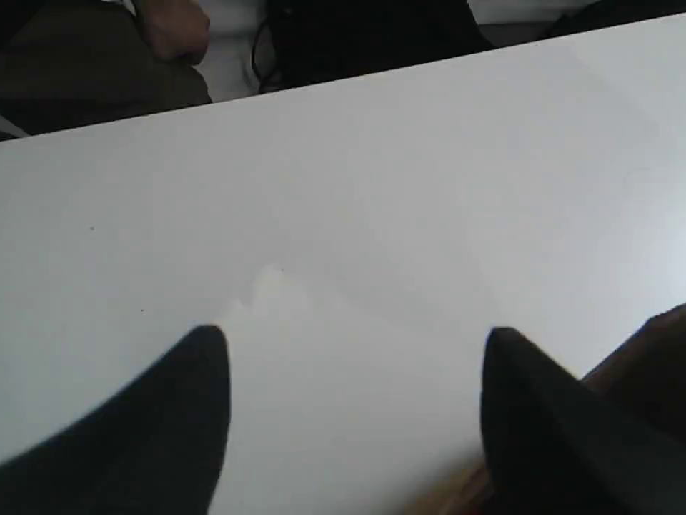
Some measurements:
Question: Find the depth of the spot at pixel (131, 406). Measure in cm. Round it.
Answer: 9 cm

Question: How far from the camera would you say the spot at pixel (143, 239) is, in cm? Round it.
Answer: 53 cm

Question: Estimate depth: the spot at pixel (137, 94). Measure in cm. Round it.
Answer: 64 cm

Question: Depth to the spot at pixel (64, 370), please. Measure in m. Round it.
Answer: 0.49 m

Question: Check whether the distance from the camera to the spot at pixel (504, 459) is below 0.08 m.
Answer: no

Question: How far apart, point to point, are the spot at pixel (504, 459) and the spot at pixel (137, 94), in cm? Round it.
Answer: 61 cm

